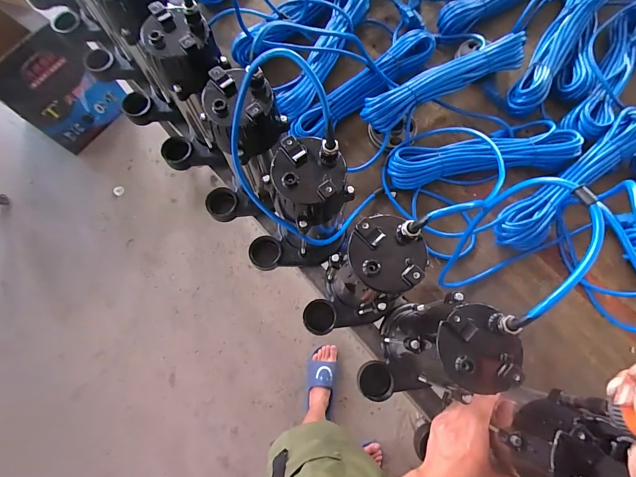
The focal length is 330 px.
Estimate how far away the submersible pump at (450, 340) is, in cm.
40.5
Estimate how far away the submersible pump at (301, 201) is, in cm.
45.7
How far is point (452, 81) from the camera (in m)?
0.58
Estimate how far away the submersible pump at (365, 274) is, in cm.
42.7
